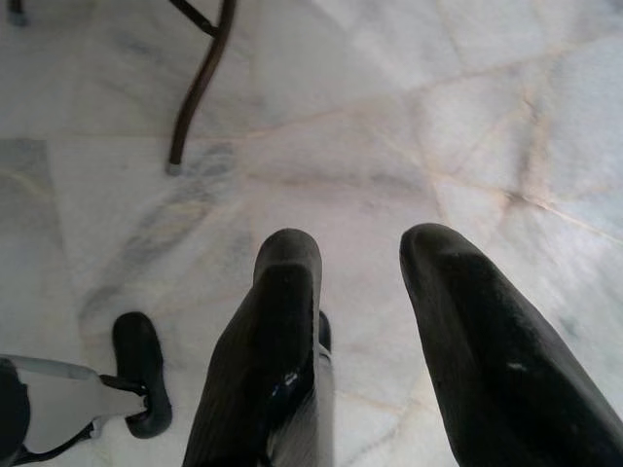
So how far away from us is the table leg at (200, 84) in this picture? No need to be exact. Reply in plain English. The range from the camera to the table leg at (200, 84) is 57 cm.
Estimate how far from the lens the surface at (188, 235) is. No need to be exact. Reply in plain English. From where the picture was taken, the surface at (188, 235) is about 64 cm away.
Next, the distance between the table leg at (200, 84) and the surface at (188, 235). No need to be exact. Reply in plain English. Straight-line distance, the table leg at (200, 84) to the surface at (188, 235): 24 cm.
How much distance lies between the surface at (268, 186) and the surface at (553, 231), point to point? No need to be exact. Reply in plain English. The estimated distance from the surface at (553, 231) to the surface at (268, 186) is 46 cm.
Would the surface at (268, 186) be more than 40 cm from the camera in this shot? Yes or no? Yes.
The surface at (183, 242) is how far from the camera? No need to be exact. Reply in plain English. Looking through the camera, the surface at (183, 242) is about 64 cm away.
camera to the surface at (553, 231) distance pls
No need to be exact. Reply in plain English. The estimated depth of the surface at (553, 231) from the camera is 62 cm.
